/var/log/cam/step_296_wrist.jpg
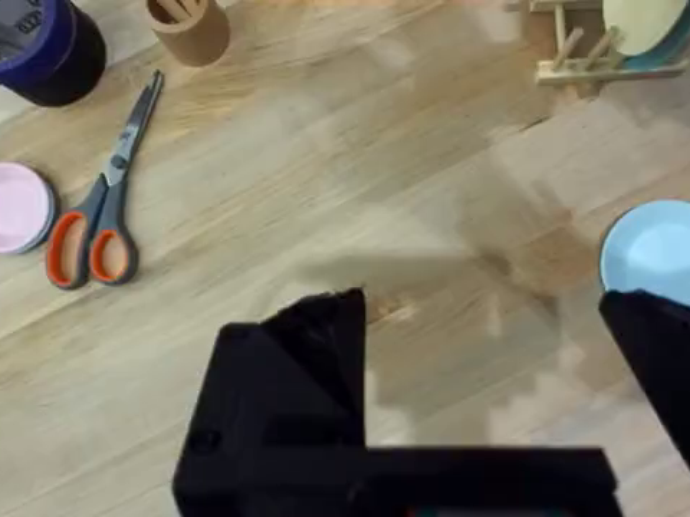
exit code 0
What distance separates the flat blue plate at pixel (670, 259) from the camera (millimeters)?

430 mm

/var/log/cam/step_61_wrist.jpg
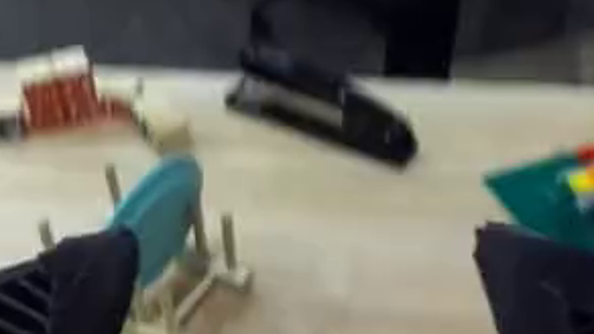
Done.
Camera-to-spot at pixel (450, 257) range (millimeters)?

553 mm

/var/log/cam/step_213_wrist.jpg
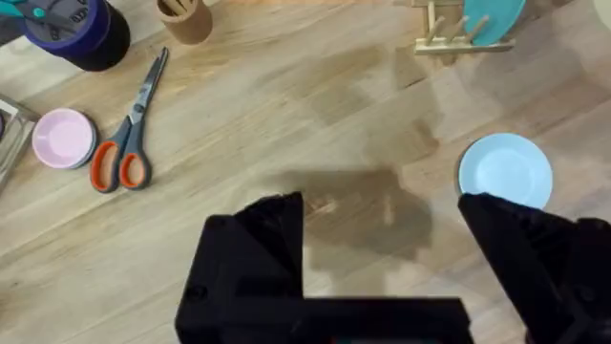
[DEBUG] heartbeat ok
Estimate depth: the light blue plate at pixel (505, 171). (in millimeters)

440 mm

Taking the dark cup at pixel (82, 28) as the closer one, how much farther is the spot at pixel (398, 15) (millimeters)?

63 mm

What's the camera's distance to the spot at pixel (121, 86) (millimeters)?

478 mm

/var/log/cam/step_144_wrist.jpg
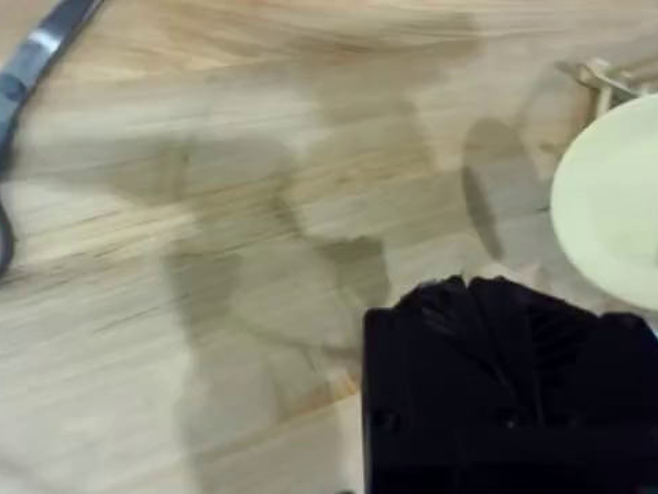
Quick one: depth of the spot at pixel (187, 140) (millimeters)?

307 mm

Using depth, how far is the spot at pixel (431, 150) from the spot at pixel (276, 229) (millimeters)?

127 mm

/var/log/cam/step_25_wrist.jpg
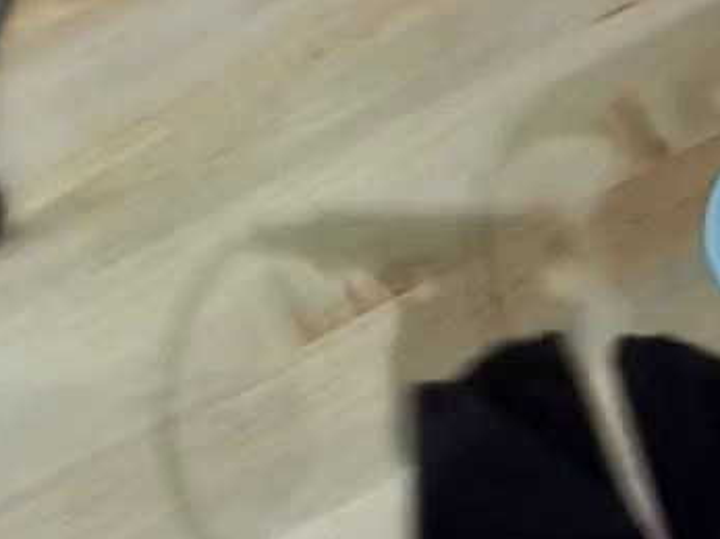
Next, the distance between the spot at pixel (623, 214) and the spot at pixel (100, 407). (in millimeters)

317 mm

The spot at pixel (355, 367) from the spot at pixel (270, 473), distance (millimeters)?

77 mm

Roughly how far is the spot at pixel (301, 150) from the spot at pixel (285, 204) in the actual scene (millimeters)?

32 mm

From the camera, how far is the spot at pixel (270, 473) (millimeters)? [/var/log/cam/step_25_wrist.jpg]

429 mm

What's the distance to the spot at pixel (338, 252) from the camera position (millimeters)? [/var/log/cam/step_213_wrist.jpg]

443 mm

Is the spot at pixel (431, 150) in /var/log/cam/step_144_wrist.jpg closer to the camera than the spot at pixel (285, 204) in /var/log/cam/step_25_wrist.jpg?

Yep

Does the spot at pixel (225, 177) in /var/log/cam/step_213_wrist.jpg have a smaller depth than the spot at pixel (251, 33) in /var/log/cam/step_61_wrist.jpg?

Yep

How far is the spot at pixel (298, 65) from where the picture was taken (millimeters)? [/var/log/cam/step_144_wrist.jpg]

325 mm

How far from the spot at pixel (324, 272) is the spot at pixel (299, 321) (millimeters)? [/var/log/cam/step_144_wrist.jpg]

37 mm

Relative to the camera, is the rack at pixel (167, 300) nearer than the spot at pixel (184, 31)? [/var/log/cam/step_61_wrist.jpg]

Yep

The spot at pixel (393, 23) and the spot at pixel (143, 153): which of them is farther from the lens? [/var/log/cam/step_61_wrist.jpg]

The spot at pixel (393, 23)

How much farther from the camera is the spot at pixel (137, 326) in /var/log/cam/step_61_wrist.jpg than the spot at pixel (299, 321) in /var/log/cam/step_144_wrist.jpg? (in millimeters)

159 mm

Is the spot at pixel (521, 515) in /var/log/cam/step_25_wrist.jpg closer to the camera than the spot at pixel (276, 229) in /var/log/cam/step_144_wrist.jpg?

Yep

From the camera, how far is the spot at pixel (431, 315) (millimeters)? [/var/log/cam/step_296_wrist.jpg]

445 mm

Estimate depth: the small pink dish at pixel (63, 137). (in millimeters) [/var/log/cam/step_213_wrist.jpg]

464 mm

